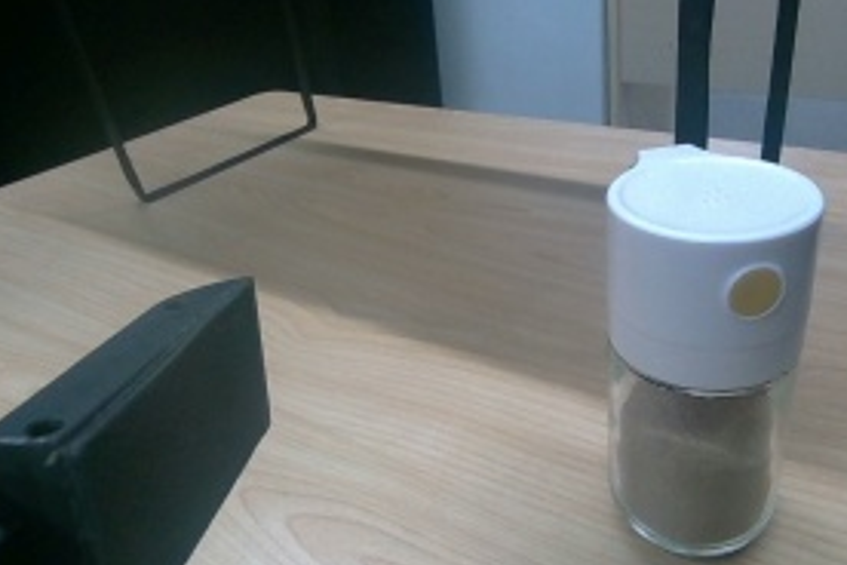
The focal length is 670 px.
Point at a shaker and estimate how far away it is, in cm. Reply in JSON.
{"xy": [710, 363], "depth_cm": 22.5}
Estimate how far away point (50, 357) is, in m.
0.456
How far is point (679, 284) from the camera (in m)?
0.215
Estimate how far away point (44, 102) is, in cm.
116.5
